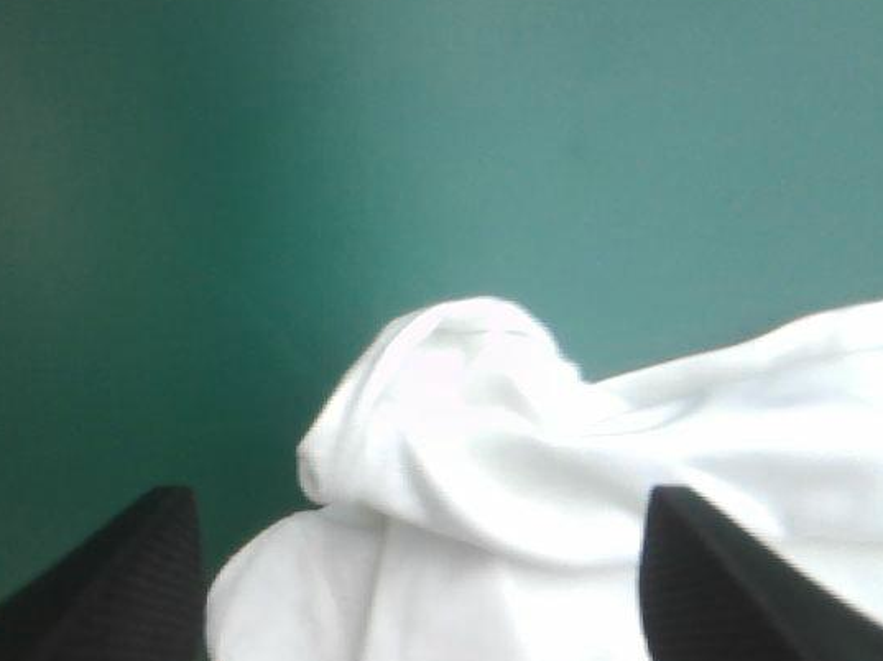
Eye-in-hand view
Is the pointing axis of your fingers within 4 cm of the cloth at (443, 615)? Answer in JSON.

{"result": false}

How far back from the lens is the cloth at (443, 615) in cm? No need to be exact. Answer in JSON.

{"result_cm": 23}

